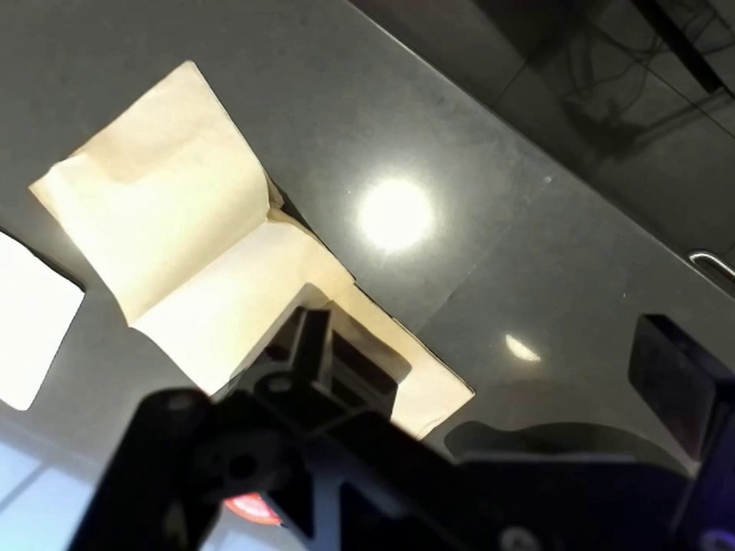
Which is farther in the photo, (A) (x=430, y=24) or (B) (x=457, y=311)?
(A) (x=430, y=24)

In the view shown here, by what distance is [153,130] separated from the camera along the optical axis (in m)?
0.384

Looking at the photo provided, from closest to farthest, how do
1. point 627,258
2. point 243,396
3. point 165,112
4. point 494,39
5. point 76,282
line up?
point 243,396
point 627,258
point 165,112
point 76,282
point 494,39

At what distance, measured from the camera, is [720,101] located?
1038 mm

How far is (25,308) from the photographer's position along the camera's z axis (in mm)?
459

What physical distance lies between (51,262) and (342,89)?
0.880 feet

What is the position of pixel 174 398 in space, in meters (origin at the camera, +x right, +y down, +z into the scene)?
(-0.036, 0.023, 0.105)

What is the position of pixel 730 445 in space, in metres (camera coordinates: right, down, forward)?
(0.059, 0.028, 0.090)

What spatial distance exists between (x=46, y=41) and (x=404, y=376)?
33.4 centimetres

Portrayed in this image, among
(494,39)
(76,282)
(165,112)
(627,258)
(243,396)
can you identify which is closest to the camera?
(243,396)

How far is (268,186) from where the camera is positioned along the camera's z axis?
379mm

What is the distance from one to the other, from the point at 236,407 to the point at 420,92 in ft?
0.894

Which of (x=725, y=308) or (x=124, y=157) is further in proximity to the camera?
(x=124, y=157)

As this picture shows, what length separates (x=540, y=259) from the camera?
36.4 cm

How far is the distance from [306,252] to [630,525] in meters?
0.324

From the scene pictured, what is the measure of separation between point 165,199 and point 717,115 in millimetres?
1063

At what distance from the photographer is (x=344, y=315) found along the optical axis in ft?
1.329

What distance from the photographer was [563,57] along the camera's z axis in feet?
3.448

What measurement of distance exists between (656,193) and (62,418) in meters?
1.080

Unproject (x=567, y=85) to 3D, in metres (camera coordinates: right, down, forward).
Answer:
(0.383, -0.365, 1.066)

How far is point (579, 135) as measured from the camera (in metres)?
1.093

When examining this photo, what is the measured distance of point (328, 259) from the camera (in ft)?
1.288

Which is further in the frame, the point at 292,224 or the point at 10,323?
the point at 10,323
